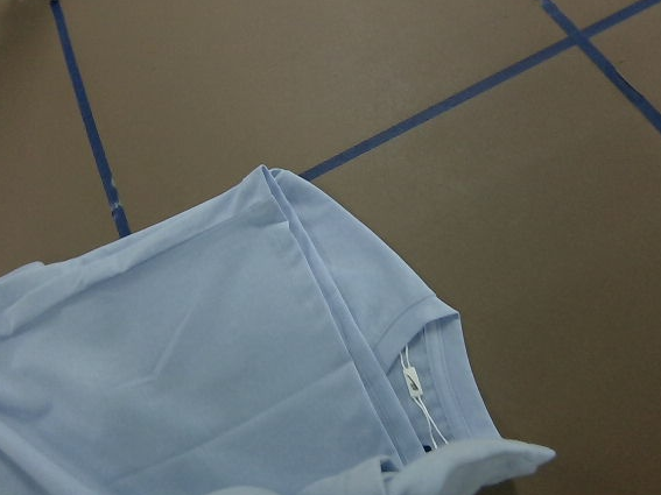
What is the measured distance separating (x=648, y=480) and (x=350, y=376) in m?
0.179

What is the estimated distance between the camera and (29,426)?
0.387 m

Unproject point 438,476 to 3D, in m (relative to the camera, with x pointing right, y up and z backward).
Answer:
(0.042, -0.089, -0.208)

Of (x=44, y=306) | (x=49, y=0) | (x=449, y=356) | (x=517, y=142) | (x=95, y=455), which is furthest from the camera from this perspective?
(x=49, y=0)

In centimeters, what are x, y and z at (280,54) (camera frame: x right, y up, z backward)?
(-4.5, 17.3, -48.4)

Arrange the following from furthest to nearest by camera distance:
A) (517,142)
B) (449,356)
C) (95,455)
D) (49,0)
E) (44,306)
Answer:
(49,0), (44,306), (517,142), (95,455), (449,356)

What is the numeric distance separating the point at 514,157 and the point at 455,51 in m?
0.113

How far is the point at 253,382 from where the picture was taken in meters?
0.364

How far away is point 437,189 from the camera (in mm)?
396

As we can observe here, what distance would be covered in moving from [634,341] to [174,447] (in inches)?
11.80

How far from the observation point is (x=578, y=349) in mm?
329

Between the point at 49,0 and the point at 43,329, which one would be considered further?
the point at 49,0

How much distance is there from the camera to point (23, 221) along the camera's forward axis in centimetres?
46.8

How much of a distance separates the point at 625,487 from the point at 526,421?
6.1cm

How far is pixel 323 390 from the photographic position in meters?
0.351

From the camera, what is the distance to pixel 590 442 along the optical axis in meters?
0.308

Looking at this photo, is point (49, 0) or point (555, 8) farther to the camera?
point (49, 0)

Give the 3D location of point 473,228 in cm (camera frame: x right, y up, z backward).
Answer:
(10.1, 1.3, -37.7)

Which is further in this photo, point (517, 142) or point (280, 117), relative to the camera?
point (280, 117)

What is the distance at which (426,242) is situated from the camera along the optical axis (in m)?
0.381

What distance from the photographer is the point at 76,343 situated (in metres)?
0.406

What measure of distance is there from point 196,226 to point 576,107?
30.3 centimetres

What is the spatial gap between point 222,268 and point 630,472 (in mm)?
293
